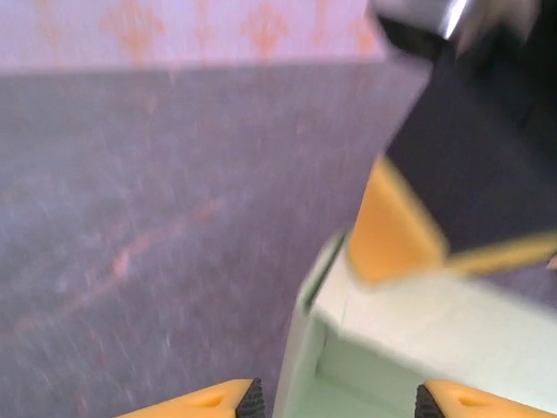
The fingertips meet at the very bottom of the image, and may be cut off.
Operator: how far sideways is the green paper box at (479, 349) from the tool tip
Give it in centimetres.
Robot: right by 4.3
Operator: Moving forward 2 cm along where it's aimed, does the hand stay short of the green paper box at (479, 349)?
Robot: yes
